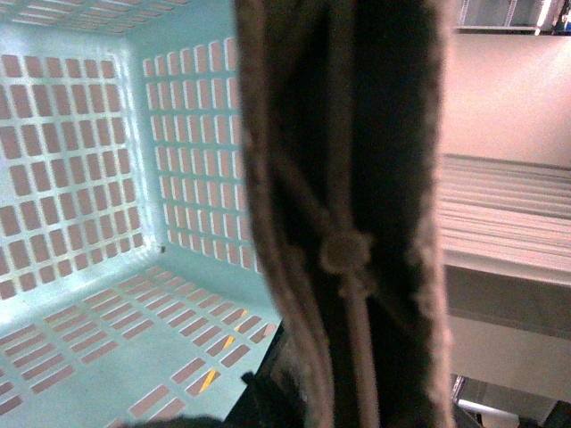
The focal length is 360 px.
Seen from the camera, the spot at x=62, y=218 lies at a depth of 28.1 centimeters.
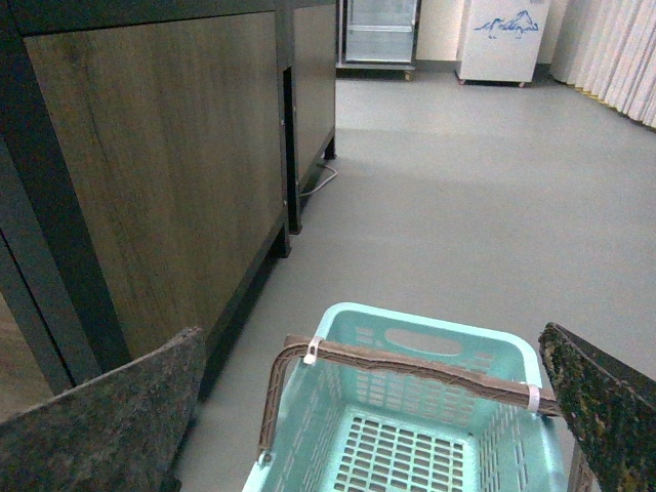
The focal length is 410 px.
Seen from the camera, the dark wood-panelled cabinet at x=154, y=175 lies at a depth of 46.0 centimeters.
